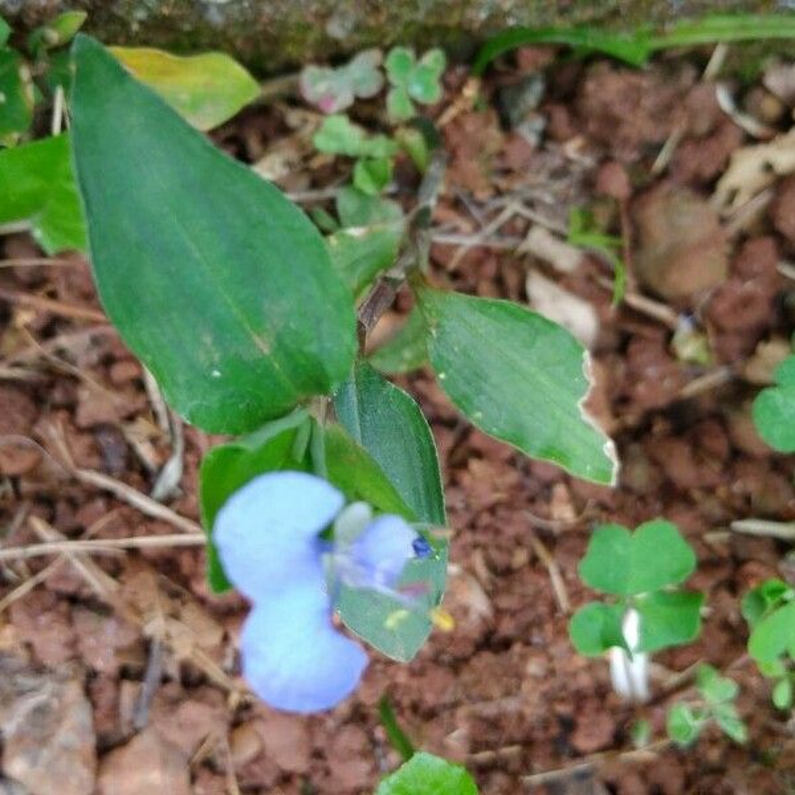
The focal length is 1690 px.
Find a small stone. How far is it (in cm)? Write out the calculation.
Location: (679, 243)
Opposite edges: (663, 184), (692, 294)
Apparent size = sqrt((692 - 663)^2 + (294 - 184)^2) = 114 px
Real size: about 1.6 cm
Distance from the camera = focal length * real size / apparent size = 1690 * 1.6 / 114 = 23.7 cm
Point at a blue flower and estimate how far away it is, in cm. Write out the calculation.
Location: (301, 583)
Opposite edges: (301, 710), (309, 475)
Apparent size = sqrt((309 - 301)^2 + (710 - 475)^2) = 235 px
Real size: about 2.2 cm
Distance from the camera = focal length * real size / apparent size = 1690 * 2.2 / 235 = 15.8 cm
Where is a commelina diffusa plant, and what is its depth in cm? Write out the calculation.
Location: (297, 353)
Opposite edges: (138, 51), (445, 623)
Apparent size = sqrt((445 - 138)^2 + (623 - 51)^2) = 649 px
Real size: about 6.8 cm
Distance from the camera = focal length * real size / apparent size = 1690 * 6.8 / 649 = 17.7 cm
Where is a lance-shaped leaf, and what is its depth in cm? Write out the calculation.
Location: (203, 259)
Opposite edges: (76, 40), (294, 402)
Apparent size = sqrt((294 - 76)^2 + (402 - 40)^2) = 423 px
Real size: about 4.4 cm
Distance from the camera = focal length * real size / apparent size = 1690 * 4.4 / 423 = 17.6 cm
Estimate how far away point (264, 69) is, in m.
0.228
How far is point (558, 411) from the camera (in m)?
0.204
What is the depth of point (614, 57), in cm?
23.1
